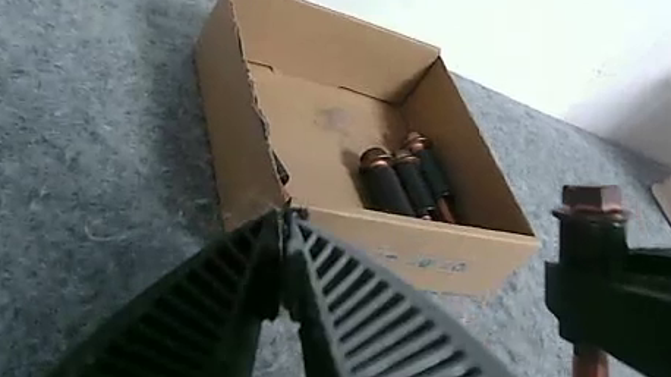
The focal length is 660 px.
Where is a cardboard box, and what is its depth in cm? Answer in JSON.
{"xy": [311, 82], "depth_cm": 41.5}
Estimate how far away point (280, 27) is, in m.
0.379
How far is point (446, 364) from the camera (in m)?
0.088
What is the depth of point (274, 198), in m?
0.260
